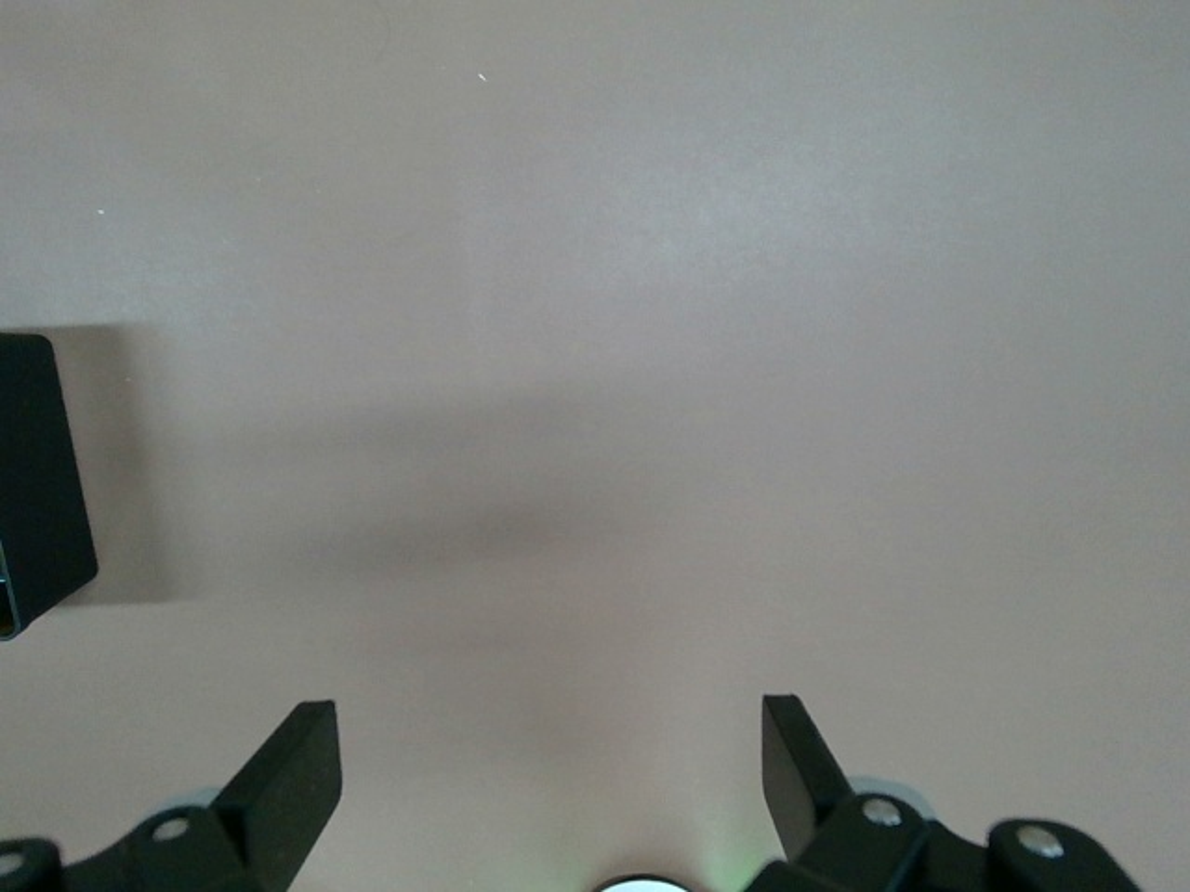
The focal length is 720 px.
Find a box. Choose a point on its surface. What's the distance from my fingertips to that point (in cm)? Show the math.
Where the fingertips would meet: pixel (552, 710), depth ≈ 16.4 cm
Box: pixel (38, 484), depth ≈ 58.1 cm
Forward = object depth − fingertip depth = 58.1 − 16.4 = 41.7 cm
Right of the fingertips ≈ -44.8 cm
Down from the fingertips ≈ -3.1 cm
Straight-line distance = √(forward² + right² + down²) = √(41.7² + (-44.8)² + (-3.1)²) = 61.3 cm
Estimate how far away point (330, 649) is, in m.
0.67
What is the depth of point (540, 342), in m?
0.61
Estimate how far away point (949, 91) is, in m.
0.56
